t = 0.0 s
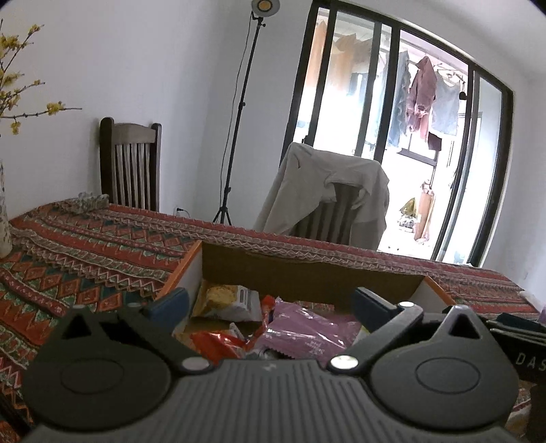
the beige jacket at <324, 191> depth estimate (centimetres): 109.8
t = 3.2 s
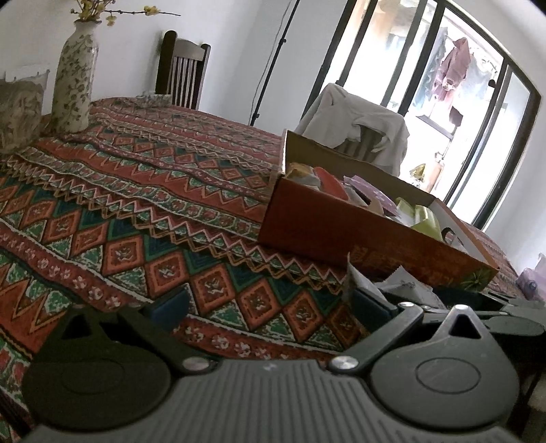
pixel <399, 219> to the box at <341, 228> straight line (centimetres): 12.5
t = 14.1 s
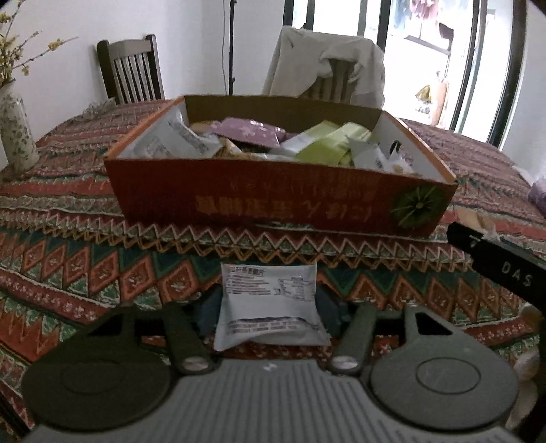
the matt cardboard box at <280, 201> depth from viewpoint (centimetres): 21.1
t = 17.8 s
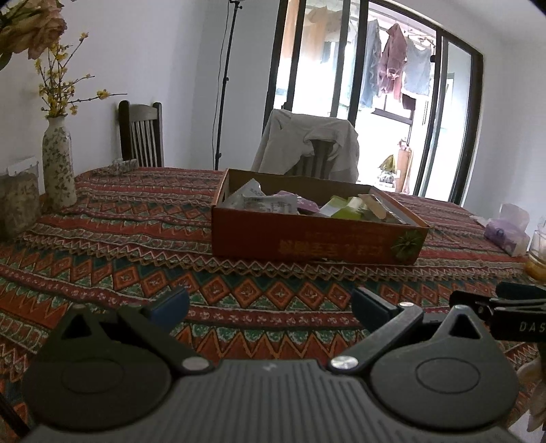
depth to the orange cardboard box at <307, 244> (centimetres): 33.8
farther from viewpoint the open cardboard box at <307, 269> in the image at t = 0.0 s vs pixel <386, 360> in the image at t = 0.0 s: open cardboard box at <307, 269> in the image at t = 0.0 s
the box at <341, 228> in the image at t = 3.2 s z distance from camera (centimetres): 22.1
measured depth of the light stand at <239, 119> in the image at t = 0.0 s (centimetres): 153.6
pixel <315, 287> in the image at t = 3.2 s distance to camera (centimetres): 21.8
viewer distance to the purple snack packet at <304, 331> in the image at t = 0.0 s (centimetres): 19.2
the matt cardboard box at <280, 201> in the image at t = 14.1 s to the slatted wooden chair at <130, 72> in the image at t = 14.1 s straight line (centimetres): 98.2
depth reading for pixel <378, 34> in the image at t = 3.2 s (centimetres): 158.9
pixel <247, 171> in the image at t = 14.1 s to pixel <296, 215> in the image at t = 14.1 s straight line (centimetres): 6.0
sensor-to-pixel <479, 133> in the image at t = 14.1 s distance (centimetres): 185.1
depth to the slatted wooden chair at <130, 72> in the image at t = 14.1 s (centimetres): 75.5
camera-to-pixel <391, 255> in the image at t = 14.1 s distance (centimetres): 21.6
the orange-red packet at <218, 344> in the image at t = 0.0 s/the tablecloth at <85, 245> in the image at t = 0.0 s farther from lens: tablecloth
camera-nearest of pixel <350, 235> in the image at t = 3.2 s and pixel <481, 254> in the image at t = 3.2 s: pixel <350, 235> in the image at t = 3.2 s
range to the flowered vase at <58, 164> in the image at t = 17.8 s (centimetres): 36.2
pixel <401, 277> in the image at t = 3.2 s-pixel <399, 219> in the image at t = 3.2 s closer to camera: pixel <401, 277> in the image at t = 3.2 s
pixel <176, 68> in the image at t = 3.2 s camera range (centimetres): 75.3
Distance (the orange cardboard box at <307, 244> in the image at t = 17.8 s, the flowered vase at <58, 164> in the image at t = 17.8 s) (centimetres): 49.2
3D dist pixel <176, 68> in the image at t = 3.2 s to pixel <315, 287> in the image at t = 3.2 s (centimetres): 91.3
